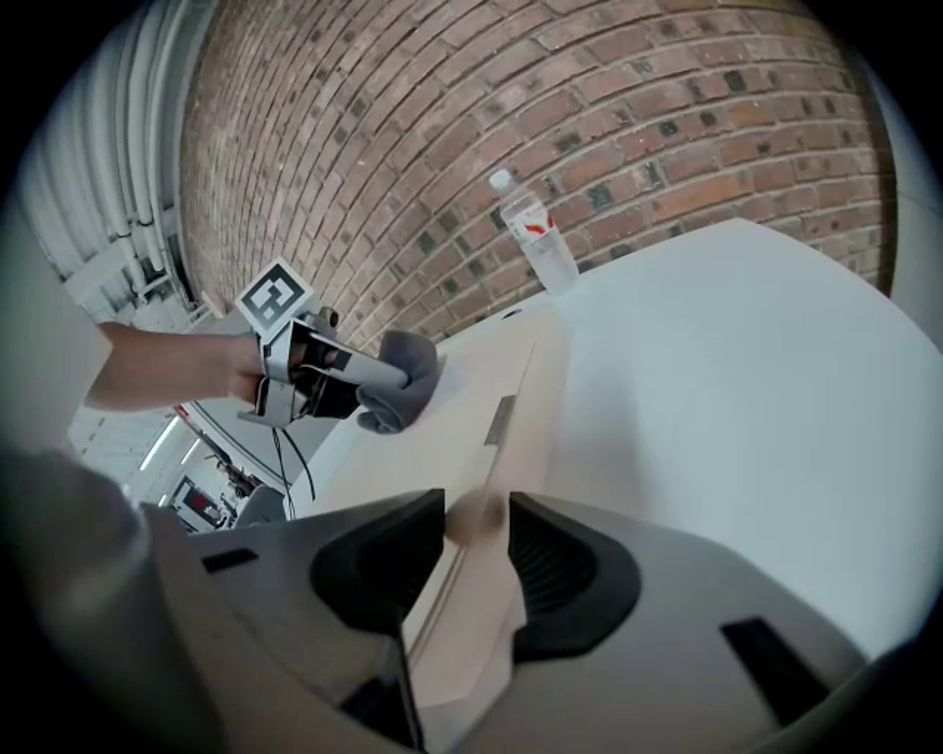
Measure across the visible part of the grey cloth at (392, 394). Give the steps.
Real span ≈ 12.0 cm
Endpoints: (374, 431), (422, 335)
Span in pixels = √((422 - 374)² + (431 - 335)²) = 107 px
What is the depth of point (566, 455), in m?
0.16
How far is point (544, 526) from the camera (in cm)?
7.1
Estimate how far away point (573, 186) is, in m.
0.30
